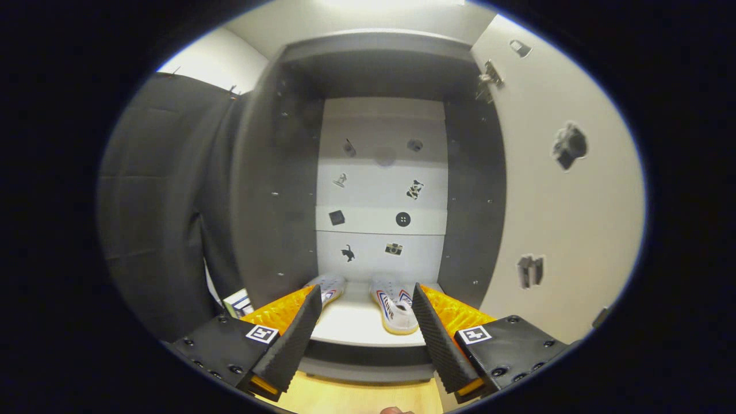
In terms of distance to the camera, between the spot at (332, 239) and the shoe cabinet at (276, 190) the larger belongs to the spot at (332, 239).
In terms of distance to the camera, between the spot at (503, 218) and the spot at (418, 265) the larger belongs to the spot at (418, 265).
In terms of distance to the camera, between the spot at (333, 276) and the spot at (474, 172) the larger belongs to the spot at (333, 276).
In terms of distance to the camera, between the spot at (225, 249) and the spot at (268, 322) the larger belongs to the spot at (225, 249).
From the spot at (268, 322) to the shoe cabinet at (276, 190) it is 10 inches.
